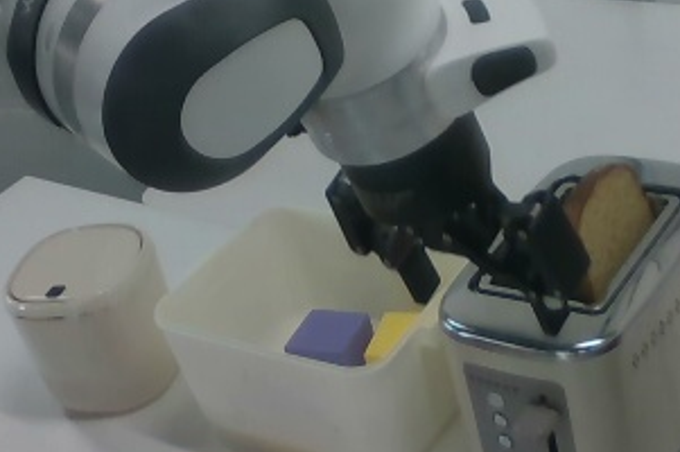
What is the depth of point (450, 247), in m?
0.74
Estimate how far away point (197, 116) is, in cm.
56.4
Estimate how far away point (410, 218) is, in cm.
70.6
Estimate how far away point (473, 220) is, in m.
0.72
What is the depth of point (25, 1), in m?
0.61
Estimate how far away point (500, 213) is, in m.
0.72
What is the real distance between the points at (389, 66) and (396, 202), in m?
0.09
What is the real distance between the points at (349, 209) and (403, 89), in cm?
15.3
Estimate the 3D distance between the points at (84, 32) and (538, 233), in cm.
25.8
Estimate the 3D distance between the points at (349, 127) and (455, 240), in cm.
11.1
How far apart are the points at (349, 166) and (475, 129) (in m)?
0.07
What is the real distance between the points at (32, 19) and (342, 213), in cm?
24.2
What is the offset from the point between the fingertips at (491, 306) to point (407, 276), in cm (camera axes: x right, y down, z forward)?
-5.0, -1.7, 0.1
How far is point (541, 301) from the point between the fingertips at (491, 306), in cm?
5.8
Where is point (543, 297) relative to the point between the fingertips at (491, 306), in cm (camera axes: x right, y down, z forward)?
2.3, -0.8, -6.5
